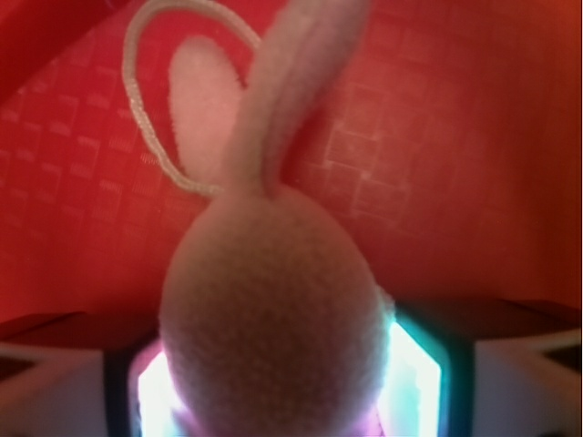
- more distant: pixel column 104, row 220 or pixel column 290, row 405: pixel column 104, row 220
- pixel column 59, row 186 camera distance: 0.09 meters
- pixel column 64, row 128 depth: 0.09 meters
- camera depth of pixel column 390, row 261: 0.08 meters
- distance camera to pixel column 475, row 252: 0.08 meters
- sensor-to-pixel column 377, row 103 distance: 0.08 meters
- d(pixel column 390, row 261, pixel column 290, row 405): 0.04 meters
